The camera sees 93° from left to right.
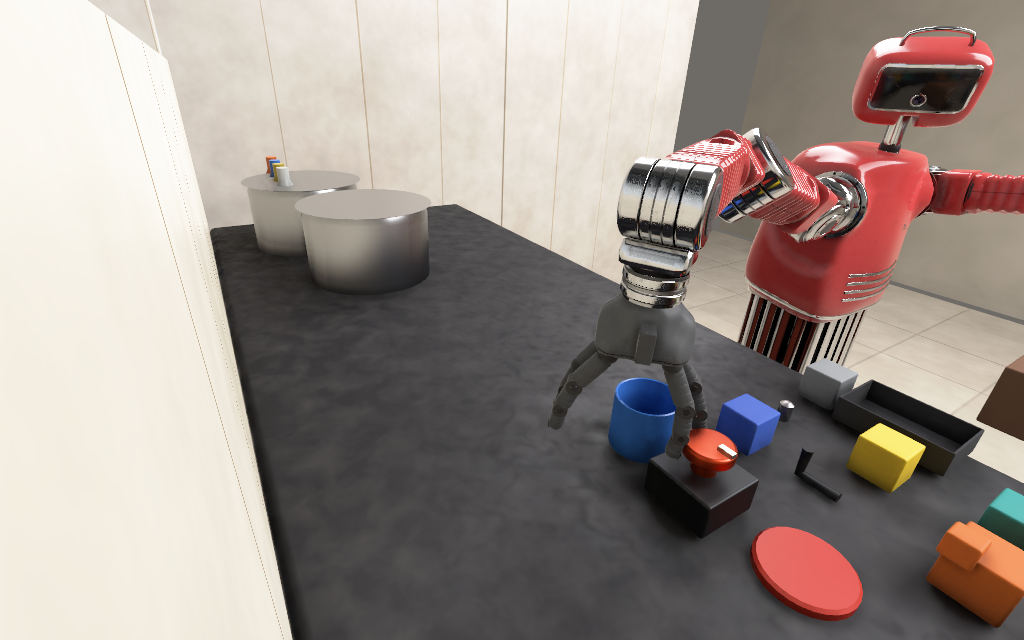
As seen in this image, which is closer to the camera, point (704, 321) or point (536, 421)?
point (536, 421)

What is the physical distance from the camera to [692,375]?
19.51 inches

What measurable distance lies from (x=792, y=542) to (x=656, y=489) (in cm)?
13.3

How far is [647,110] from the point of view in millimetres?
2500

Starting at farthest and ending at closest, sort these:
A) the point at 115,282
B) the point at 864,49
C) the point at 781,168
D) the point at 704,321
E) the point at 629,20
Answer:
the point at 864,49 → the point at 704,321 → the point at 629,20 → the point at 781,168 → the point at 115,282

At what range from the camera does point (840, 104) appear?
12.469ft

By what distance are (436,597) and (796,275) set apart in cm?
98.4

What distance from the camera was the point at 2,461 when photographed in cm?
3.0

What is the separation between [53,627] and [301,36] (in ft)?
6.436

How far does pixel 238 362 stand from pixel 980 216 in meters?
4.398

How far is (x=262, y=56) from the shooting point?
157.5cm

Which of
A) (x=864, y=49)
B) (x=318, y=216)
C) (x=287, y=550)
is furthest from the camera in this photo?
(x=864, y=49)

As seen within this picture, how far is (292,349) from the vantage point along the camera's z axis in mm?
792

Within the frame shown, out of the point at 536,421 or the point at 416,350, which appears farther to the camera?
the point at 416,350

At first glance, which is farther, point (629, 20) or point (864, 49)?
point (864, 49)

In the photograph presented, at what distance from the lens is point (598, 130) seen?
94.01 inches

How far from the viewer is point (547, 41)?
2.066m

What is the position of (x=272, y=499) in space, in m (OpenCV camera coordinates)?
(-0.255, 0.191, 0.517)

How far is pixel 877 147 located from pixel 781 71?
3869 mm

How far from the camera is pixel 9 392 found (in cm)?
3.3

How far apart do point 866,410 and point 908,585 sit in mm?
239

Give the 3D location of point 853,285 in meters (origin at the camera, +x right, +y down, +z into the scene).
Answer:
(0.724, -0.073, 1.031)

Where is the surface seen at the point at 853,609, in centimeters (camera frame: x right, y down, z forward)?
(29.4, 25.0, 41.9)
